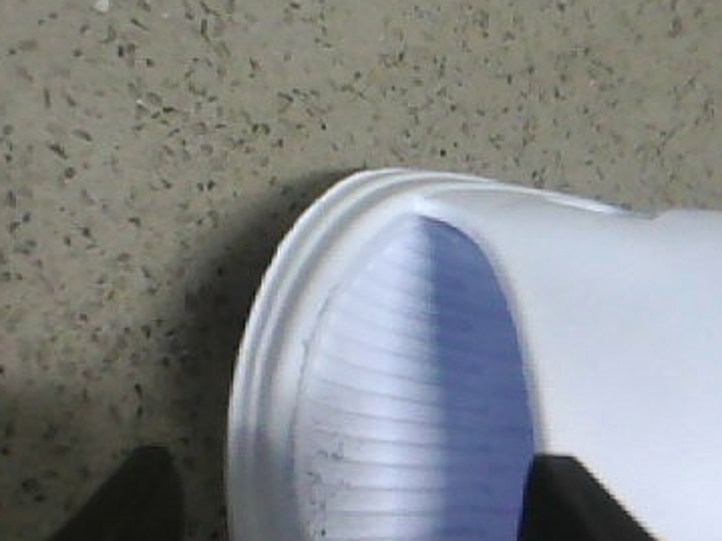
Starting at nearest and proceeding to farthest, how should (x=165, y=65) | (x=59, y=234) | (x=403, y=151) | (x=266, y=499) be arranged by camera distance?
(x=266, y=499), (x=59, y=234), (x=165, y=65), (x=403, y=151)

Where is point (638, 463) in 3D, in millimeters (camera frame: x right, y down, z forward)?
(48, 33, 173)

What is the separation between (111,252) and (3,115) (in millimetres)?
29

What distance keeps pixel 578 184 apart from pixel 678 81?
0.063 meters

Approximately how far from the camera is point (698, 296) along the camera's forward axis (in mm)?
191

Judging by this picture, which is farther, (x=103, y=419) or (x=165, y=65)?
(x=165, y=65)

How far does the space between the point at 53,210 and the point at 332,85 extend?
7.0cm

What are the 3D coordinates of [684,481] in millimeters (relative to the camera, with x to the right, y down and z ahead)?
(57, 37, 177)

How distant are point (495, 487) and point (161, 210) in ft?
0.254

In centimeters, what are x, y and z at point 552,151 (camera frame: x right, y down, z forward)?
(4.9, -3.0, 25.1)

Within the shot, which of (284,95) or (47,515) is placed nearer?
(47,515)

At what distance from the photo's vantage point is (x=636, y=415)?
0.576 ft

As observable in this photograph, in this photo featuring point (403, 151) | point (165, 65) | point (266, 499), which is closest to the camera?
point (266, 499)

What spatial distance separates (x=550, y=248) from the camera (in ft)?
0.604

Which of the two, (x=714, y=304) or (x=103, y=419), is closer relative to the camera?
(x=103, y=419)

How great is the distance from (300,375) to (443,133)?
9.4 cm

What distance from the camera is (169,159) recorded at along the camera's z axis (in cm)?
18.5

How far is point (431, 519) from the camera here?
0.562ft

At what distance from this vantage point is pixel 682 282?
0.192 meters

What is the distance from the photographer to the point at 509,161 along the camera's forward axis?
241 mm

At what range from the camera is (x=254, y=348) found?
156 millimetres

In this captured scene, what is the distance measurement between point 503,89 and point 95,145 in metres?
0.110

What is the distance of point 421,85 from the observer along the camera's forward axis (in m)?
0.229
